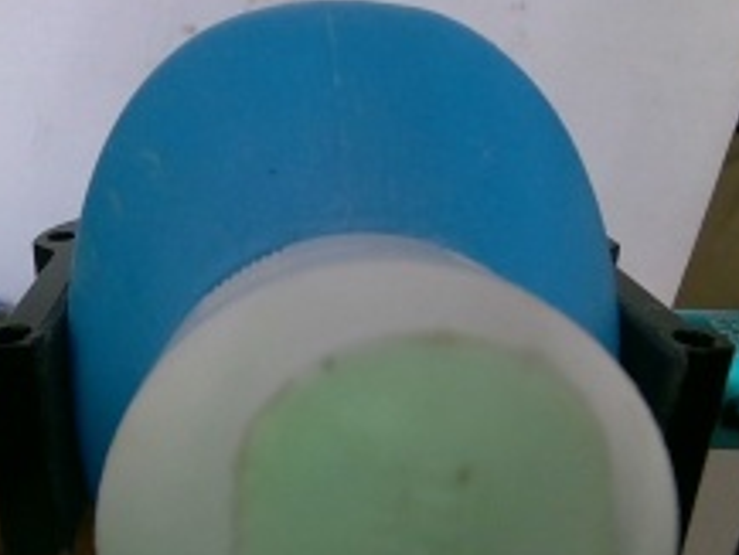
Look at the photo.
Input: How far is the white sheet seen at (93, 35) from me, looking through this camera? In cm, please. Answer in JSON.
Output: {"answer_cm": 38.6}
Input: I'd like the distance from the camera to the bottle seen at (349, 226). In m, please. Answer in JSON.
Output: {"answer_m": 0.078}
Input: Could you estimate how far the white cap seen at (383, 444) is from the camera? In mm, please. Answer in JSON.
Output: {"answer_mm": 58}
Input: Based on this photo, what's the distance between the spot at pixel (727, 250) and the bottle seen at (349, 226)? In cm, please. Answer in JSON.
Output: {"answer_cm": 51.4}
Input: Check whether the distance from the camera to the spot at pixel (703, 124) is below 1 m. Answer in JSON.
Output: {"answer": true}
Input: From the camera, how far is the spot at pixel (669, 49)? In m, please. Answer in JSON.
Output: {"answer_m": 0.400}
